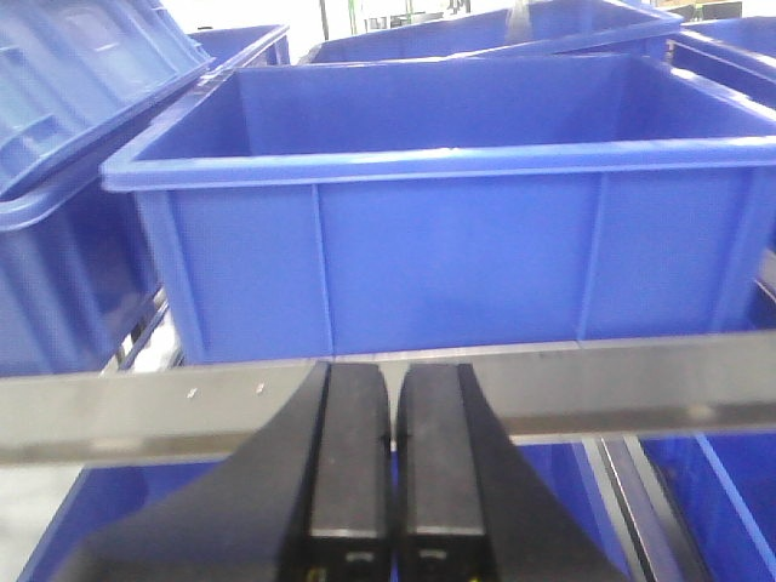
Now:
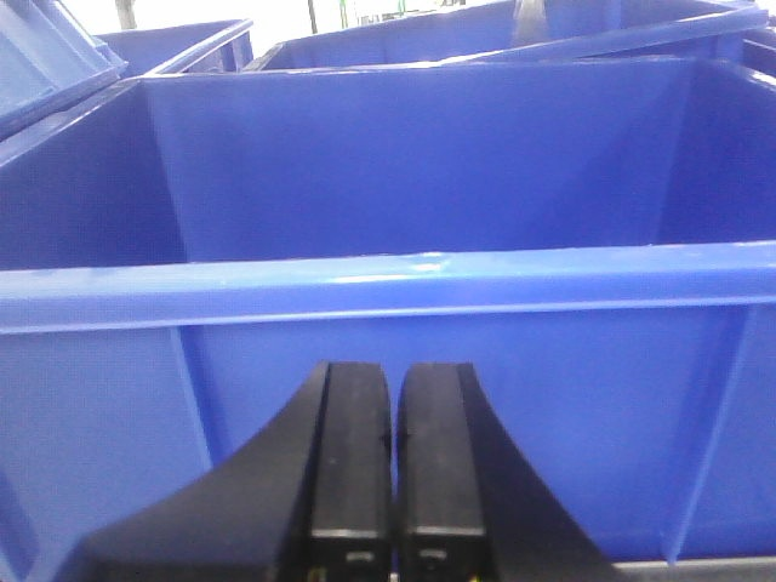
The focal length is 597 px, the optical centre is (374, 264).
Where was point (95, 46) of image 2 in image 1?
[194, 46]
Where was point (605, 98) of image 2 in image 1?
[564, 82]
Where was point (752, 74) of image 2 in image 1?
[662, 65]
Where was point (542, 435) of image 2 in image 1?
[500, 257]
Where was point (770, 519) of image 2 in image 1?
[636, 317]
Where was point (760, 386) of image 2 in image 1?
[617, 226]
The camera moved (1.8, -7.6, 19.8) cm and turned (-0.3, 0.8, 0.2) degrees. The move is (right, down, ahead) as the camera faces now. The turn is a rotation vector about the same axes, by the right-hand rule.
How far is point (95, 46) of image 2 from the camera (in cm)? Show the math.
Same point in image 1: (194, 46)
Lens distortion: small
Without the rotation = (194, 46) rotated by (0.3, -0.8, -0.2) degrees = (184, 42)
Shift in x = 184 - 95 = 89 px
Pixels from centre = 184 - 374 = -190 px
Depth = (focal length * move right - pixels from centre * move ahead) / shift = (597 * 1.8 - (-190) * 19.8) / 89 = (1074.6 - (-3762)) / 89 = 4836.6 / 89 = 54.3 cm
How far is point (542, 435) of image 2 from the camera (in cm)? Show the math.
Same point in image 1: (500, 257)
Lens distortion: small
Without the rotation = (500, 257) rotated by (0.3, -0.8, -0.2) degrees = (491, 253)
Shift in y = 253 - 435 = -182 px
Pixels from centre = 253 - 264 = -11 px
Depth = (focal length * move down - pixels from centre * move ahead) / shift = (597 * (-7.6) - (-11) * 19.8) / (-182) = (-4537.2 - (-217.8)) / (-182) = -4319.4 / (-182) = 23.7 cm
